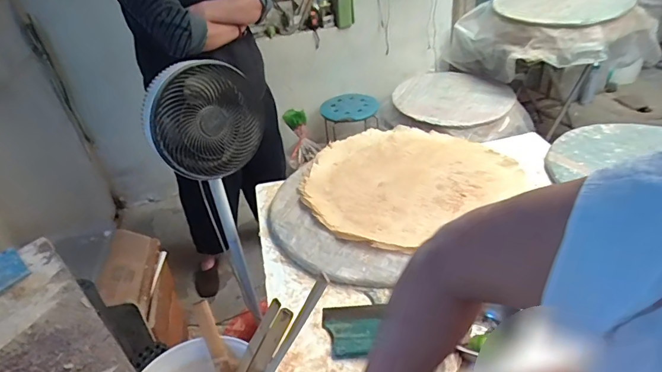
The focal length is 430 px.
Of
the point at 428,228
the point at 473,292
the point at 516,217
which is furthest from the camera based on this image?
the point at 428,228

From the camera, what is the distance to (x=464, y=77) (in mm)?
2345

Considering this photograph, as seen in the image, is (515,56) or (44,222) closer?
(44,222)

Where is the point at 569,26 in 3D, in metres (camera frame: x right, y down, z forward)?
(1.089, -0.731, 1.983)

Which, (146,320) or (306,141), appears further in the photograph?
(306,141)

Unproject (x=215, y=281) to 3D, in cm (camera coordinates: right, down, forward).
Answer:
(-51.7, 42.5, 193.5)

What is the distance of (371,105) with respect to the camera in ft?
7.48

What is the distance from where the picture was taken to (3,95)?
59.68 inches

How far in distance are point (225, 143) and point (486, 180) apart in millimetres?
708

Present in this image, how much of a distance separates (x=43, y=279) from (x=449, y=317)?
2.448ft

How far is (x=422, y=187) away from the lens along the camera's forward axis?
1218 millimetres

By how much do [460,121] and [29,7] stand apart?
1.95 meters

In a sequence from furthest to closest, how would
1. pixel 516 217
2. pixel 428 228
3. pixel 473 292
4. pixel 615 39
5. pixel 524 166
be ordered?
pixel 615 39 → pixel 524 166 → pixel 428 228 → pixel 473 292 → pixel 516 217

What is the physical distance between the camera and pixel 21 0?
1827 mm

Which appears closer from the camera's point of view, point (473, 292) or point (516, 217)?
point (516, 217)

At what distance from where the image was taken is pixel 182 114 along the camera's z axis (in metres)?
1.01

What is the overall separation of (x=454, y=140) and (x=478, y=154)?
12.1 centimetres

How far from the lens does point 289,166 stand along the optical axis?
244.9 centimetres

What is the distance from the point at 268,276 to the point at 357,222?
0.856 feet

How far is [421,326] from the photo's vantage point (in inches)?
16.11

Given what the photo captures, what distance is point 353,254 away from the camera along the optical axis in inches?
40.72

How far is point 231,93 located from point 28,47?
139.7cm

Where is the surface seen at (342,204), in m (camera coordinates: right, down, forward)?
(0.033, 0.051, 1.233)
